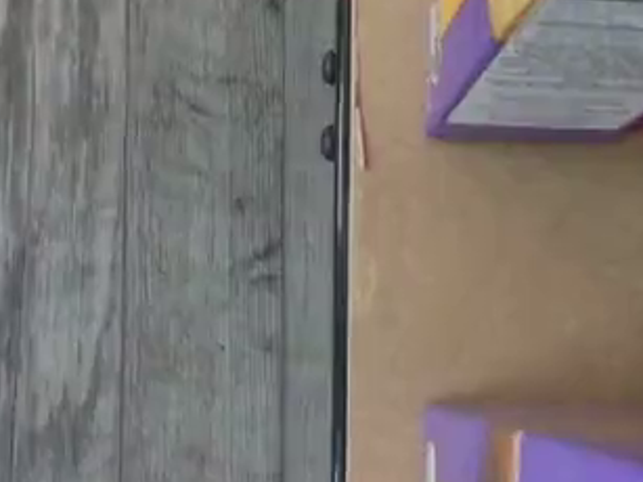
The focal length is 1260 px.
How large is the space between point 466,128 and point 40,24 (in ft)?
0.487

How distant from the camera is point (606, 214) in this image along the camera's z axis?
0.315 meters

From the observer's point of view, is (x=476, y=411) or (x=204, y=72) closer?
(x=476, y=411)

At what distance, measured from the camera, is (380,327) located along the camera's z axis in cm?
31.3

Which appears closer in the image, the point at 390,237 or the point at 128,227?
the point at 390,237

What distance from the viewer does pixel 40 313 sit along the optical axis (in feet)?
1.234

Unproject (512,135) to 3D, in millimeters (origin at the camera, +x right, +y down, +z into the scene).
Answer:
(47, -26, 306)

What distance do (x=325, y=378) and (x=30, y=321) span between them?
88 millimetres

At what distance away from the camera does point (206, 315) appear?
0.379m

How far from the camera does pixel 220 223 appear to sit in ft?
1.252

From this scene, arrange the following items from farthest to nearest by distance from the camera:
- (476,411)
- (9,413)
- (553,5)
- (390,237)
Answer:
(9,413), (390,237), (476,411), (553,5)

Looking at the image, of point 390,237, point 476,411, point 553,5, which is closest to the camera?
point 553,5

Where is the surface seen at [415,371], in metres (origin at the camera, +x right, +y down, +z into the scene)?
(0.023, 0.033, 0.312)

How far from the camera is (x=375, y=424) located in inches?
12.24

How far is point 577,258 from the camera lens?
1.031 feet

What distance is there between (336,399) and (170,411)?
0.074 metres

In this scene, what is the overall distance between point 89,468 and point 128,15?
0.135m

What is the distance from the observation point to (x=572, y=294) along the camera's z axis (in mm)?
314

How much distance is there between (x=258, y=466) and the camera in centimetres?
37.5

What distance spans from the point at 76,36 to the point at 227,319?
96 mm

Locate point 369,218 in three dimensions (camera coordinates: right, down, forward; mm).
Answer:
(12, -6, 315)

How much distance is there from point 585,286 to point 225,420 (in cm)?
12.1

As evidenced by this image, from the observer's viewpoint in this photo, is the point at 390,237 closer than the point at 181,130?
Yes
